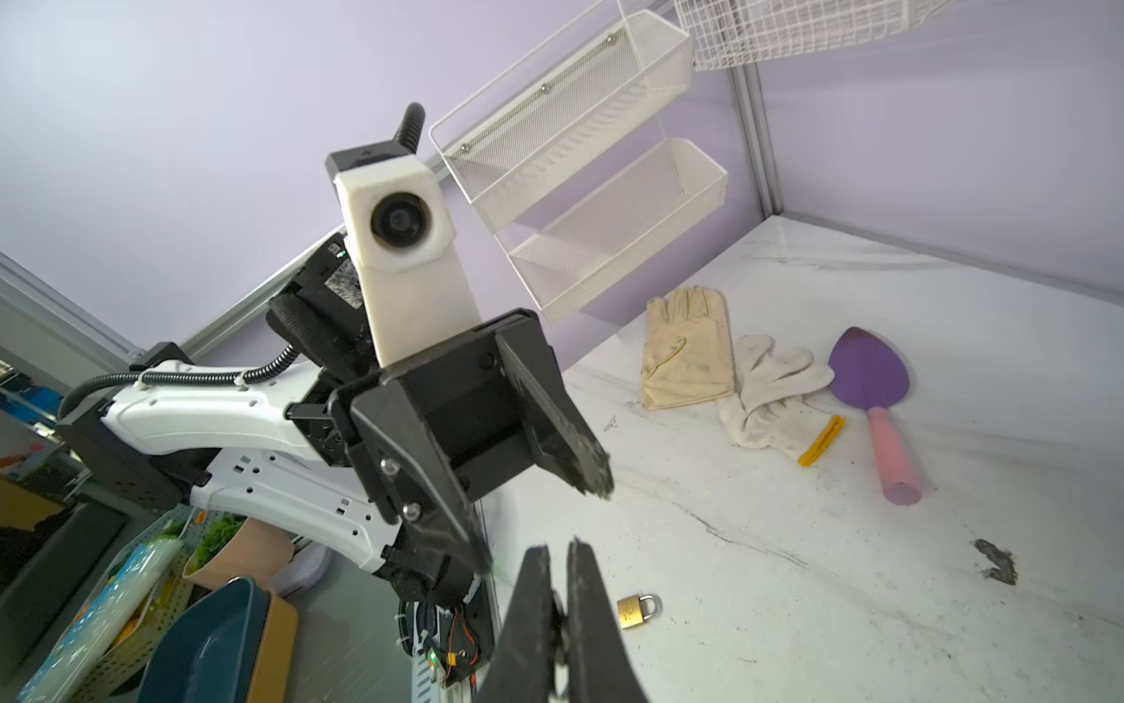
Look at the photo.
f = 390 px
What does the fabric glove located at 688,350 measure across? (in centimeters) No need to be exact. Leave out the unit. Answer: 13
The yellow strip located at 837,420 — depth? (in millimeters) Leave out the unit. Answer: 428
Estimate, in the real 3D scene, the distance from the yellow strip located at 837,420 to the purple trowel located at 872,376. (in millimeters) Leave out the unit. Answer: 68
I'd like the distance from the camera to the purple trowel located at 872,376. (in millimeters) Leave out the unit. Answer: 443
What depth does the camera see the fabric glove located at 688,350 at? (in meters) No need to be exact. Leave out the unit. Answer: 0.62
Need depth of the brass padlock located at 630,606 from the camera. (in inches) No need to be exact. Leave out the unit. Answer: 16
